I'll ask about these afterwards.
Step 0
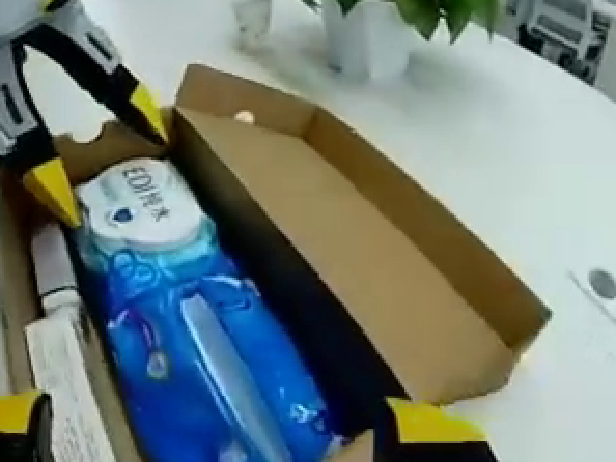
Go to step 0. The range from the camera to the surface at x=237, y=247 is 28.9 centimetres.
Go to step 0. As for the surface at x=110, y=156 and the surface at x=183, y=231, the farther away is the surface at x=110, y=156.
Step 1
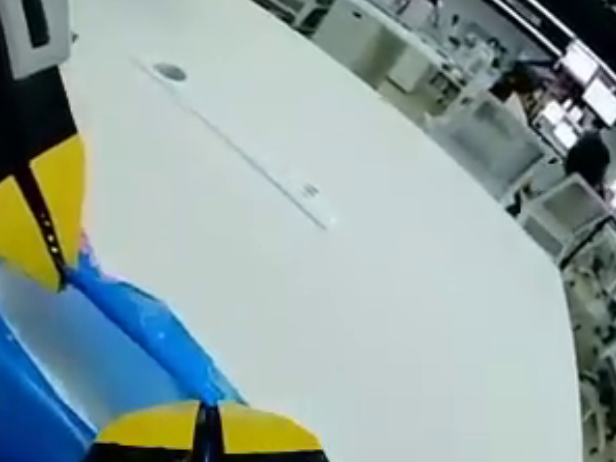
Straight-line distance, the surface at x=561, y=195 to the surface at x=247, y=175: 221.5 centimetres.
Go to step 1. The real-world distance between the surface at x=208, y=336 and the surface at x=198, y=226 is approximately 9.4 centimetres.
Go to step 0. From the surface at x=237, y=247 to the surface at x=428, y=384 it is 15.5 centimetres.
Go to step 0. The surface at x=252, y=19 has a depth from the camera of 65.2 centimetres.
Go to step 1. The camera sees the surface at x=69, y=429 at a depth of 10.3 centimetres.
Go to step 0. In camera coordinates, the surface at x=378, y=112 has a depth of 54.7 centimetres.
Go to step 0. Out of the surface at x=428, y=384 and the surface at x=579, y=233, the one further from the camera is the surface at x=579, y=233.
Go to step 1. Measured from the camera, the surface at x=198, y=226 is 31.5 centimetres away.
